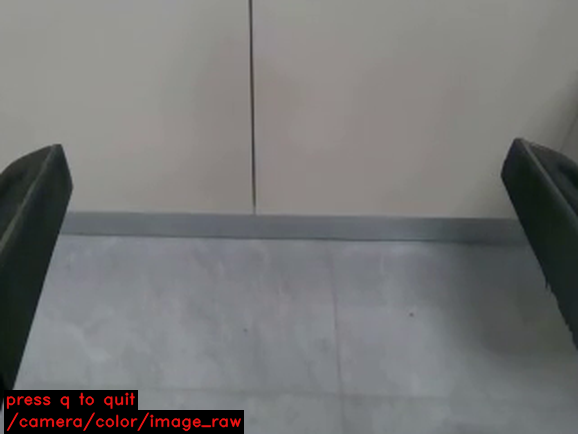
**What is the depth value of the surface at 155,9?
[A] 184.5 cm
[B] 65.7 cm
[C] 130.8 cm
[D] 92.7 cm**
B

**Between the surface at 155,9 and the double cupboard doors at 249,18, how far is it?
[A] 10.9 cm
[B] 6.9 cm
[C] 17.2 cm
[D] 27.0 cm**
A

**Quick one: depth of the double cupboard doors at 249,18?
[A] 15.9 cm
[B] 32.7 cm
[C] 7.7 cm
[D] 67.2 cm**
D

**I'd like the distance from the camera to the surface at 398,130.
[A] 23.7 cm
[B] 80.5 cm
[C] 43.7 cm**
B

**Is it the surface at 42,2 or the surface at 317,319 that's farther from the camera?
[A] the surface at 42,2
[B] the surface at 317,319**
B

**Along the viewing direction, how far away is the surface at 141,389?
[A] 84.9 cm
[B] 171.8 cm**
A

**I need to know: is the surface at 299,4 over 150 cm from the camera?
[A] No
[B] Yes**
A

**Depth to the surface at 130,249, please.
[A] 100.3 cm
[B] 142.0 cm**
A

